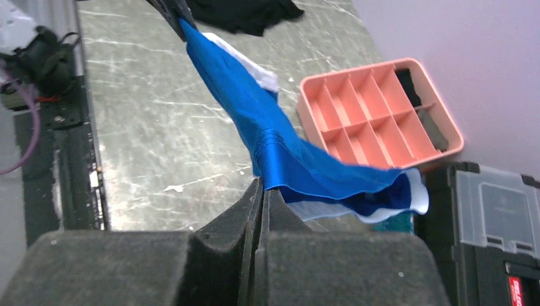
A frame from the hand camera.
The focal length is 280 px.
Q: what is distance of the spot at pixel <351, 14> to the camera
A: approx. 78 cm
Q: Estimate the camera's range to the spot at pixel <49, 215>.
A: approx. 48 cm
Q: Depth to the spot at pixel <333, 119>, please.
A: approx. 59 cm
